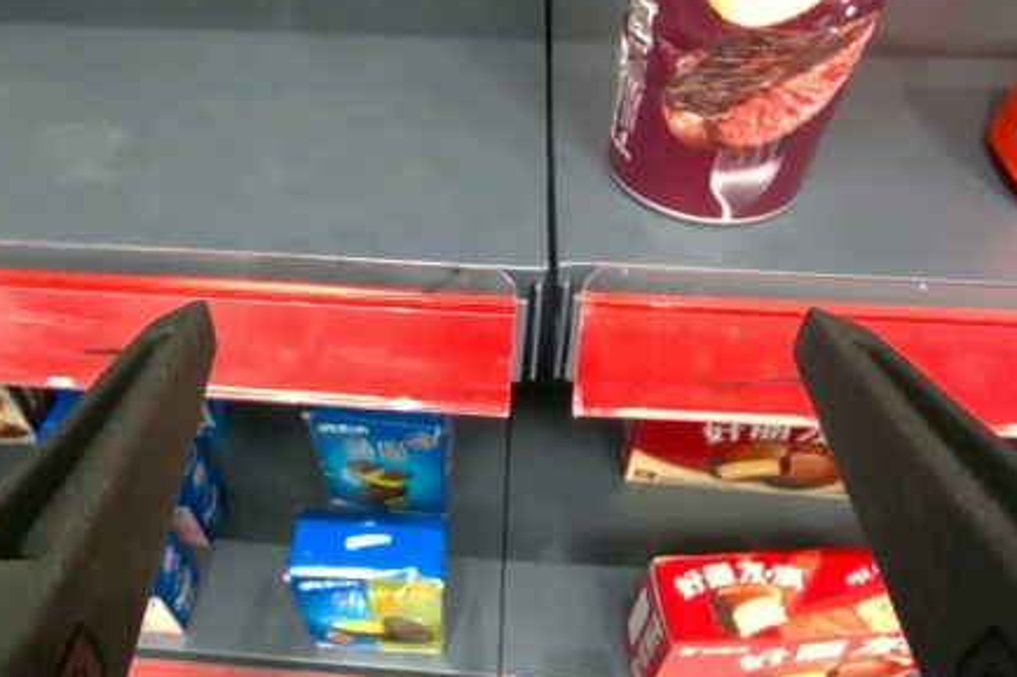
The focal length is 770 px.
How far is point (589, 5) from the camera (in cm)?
33.8
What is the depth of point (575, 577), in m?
0.595
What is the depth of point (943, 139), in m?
0.267
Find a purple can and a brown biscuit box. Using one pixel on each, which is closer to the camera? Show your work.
Purple can: pixel (758, 3), depth ≈ 18.9 cm
Brown biscuit box: pixel (765, 457), depth ≈ 60.7 cm
Compare the depths: 18.9 < 60.7
Closer: purple can
